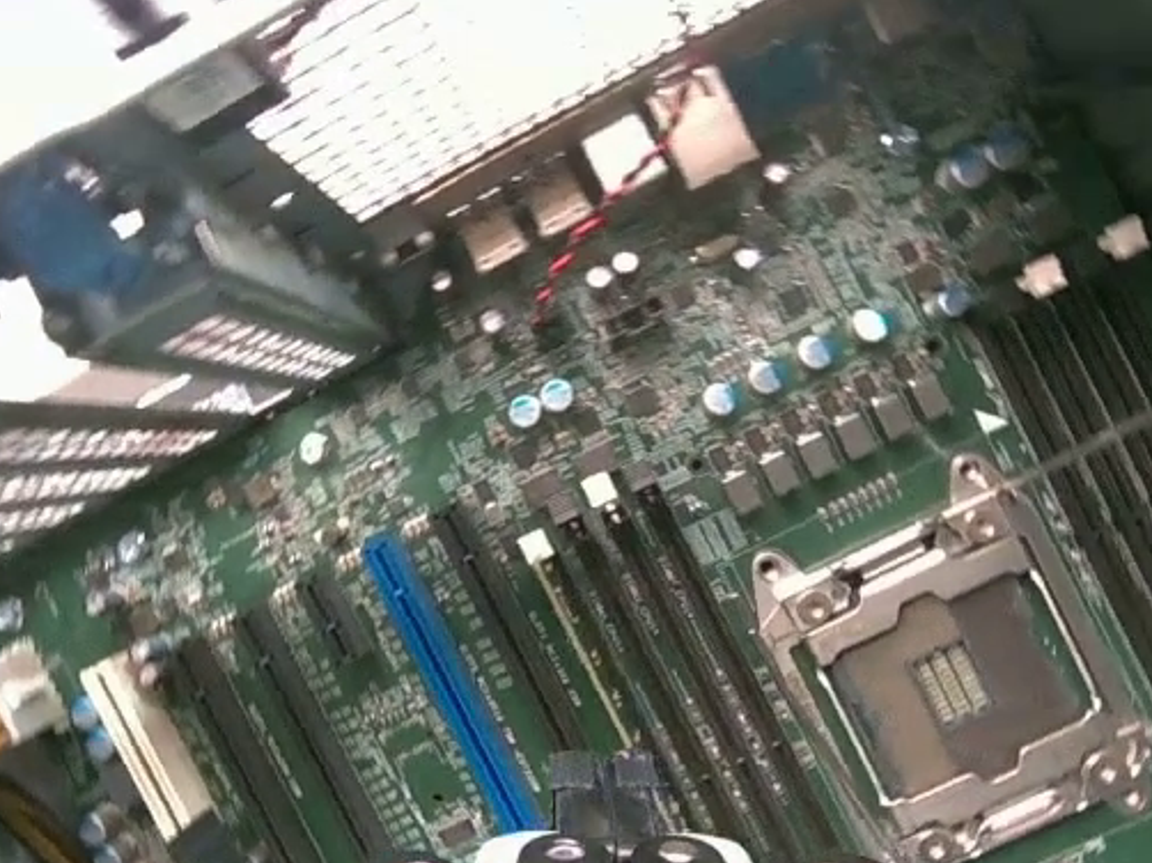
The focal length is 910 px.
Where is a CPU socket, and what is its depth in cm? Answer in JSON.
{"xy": [948, 643], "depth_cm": 23.0}
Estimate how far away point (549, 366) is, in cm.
23.8
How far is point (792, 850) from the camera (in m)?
0.236
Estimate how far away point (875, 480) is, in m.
0.233
